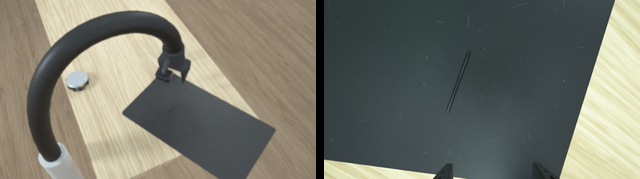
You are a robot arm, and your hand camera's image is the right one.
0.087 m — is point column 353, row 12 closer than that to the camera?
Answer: No.
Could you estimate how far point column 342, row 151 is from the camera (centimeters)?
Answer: About 21 cm.
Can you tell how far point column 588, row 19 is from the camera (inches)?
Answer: About 7 in.
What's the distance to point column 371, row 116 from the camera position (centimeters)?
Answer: About 20 cm.
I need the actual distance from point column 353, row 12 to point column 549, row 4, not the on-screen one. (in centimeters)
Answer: About 20 cm.
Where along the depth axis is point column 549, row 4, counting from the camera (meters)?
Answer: About 0.18 m.
